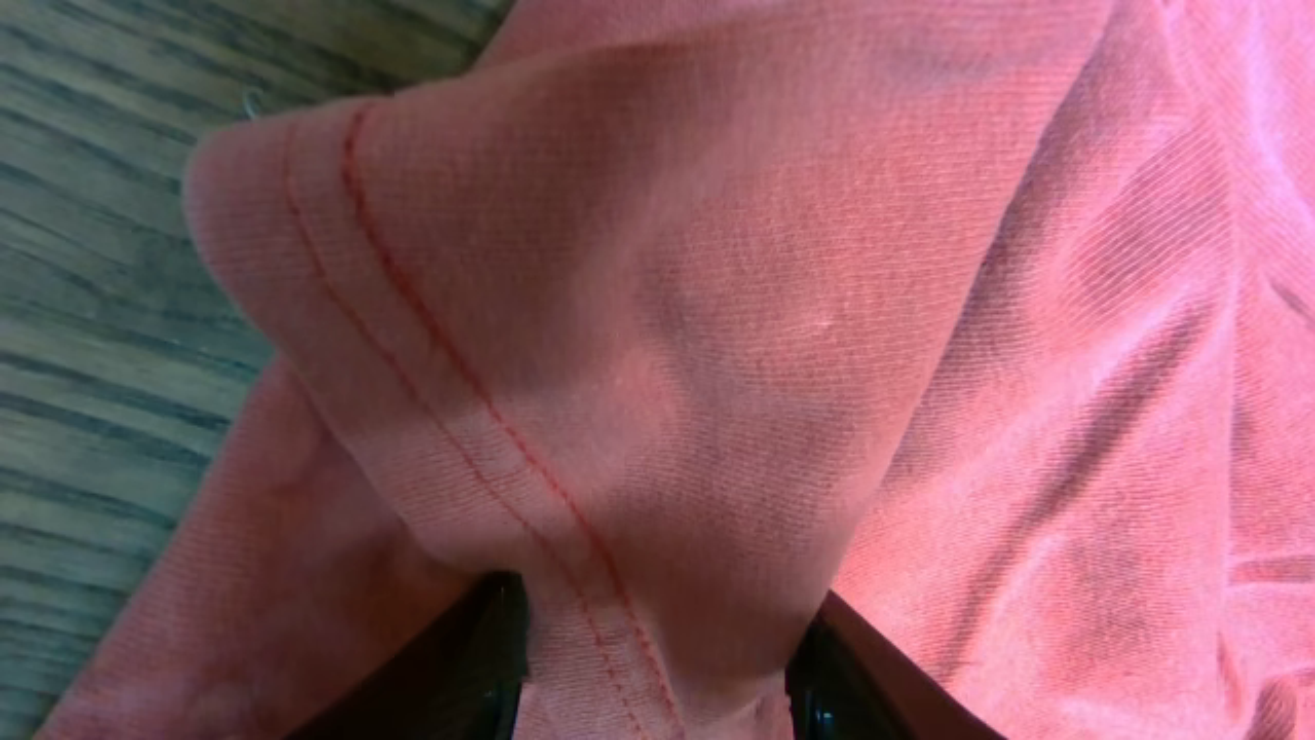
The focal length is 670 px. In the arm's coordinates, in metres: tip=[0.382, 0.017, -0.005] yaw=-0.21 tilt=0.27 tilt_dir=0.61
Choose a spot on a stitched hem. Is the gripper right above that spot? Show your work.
Stitched hem: at (494, 430)
Going straight down, the gripper lands at: (652, 607)
Error right in the picture ≈ -0.020 m
Error up in the picture ≈ 0.028 m
Picture right, in the arm's axes = (cos(yaw), sin(yaw)) = (cos(-0.21), sin(-0.21)) = (0.978, -0.208)
Picture up, in the arm's axes = (-sin(yaw), cos(yaw)) = (0.208, 0.978)
Move = error right × picture right + error up × picture up = -0.020 × (0.978, -0.208) + 0.028 × (0.208, 0.978) = (-0.014, 0.032) m
Target = tip + move = (0.382, 0.017) + (-0.014, 0.032) = (0.368, 0.049) m
Distance to move = √((-0.014)² + 0.032²) = 0.035 m
Lined up (within 0.02 m)? 0.035 ≥ 0.02, so no
